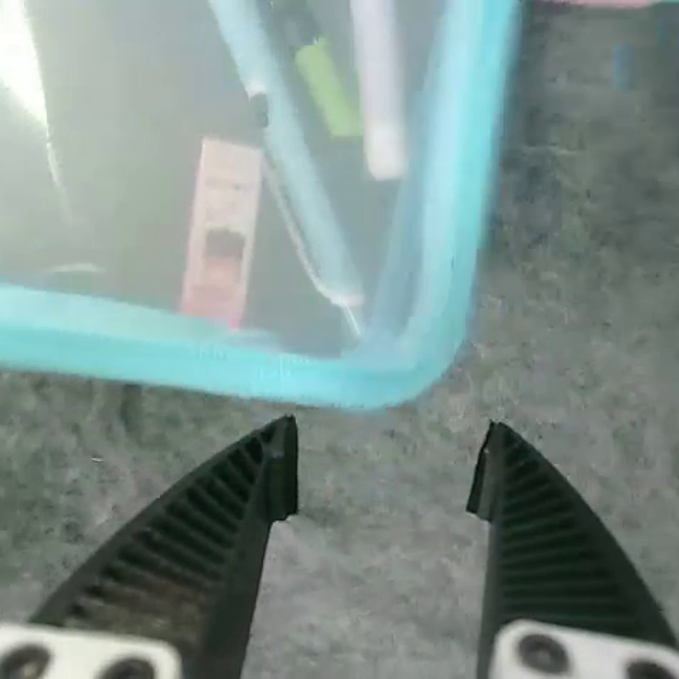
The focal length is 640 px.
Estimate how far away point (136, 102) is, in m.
0.207
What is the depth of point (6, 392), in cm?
22.2
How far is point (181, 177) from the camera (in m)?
0.213
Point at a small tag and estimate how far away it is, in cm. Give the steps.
Location: (229, 176)
Edges: (210, 318), (234, 144)
Size in the image = sqrt((234 - 210)**2 + (318 - 144)**2) = 176 px
Actual size ~ 5.8 cm
Depth = focal length * actual size / size in the image = 640 * 5.8 / 176 = 21.1 cm
